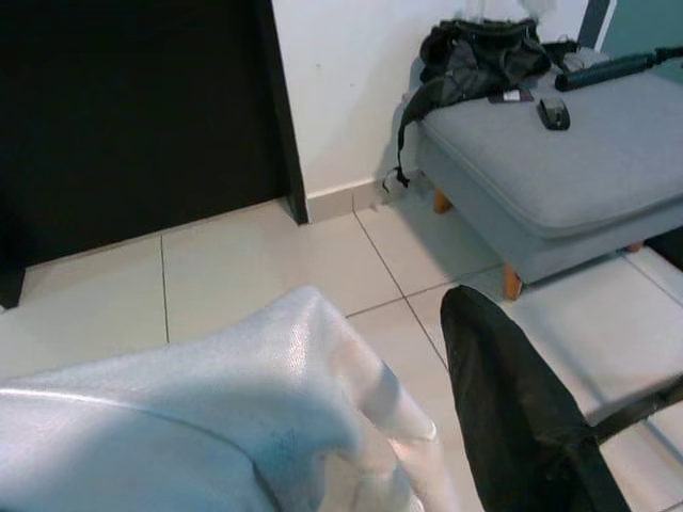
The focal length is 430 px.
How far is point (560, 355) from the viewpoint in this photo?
87.8 centimetres

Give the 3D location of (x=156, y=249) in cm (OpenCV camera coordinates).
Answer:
(-49.2, -0.1, 116.5)

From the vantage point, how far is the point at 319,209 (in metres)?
1.182

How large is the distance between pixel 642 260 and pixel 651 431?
0.445 metres

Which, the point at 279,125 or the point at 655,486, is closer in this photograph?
the point at 655,486

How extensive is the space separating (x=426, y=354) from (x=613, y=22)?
1.009m

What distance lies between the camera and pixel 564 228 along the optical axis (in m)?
0.698

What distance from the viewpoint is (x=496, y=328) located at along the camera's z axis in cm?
8.4

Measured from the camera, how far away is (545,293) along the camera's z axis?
991mm

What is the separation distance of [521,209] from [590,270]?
446mm

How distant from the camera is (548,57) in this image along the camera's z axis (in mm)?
892

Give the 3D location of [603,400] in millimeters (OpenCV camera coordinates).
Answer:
(493, 283, 807)

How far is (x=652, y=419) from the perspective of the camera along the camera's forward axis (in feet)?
2.587

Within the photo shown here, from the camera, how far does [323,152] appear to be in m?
1.078

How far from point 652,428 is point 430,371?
15.71 inches

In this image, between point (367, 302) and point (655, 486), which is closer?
point (655, 486)

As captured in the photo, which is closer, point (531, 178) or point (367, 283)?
point (531, 178)

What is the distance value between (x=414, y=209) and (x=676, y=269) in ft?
2.108

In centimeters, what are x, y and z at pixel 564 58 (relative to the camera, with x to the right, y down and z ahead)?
(52.5, -44.8, 101.3)

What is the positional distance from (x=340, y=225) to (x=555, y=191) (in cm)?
60.2

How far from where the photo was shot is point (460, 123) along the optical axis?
864 mm
